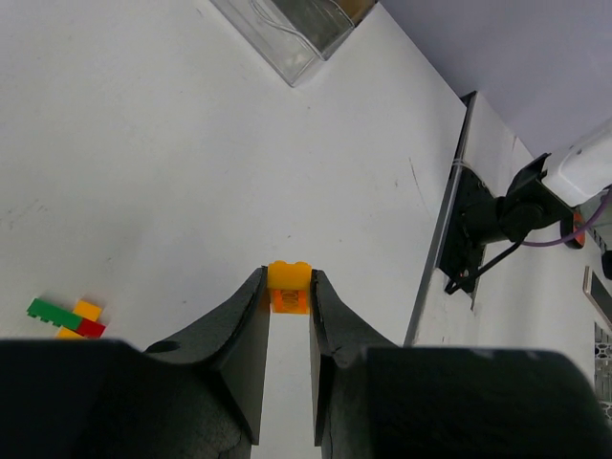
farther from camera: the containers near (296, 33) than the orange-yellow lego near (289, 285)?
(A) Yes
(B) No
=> (A)
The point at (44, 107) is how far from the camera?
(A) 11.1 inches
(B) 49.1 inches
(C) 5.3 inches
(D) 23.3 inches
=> (A)
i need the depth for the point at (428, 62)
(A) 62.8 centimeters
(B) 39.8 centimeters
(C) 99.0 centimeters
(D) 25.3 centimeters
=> (A)
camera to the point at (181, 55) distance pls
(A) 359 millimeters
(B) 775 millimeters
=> (A)
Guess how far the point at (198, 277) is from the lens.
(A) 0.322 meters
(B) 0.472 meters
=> (A)
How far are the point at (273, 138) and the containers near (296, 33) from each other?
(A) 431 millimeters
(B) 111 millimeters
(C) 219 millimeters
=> (B)
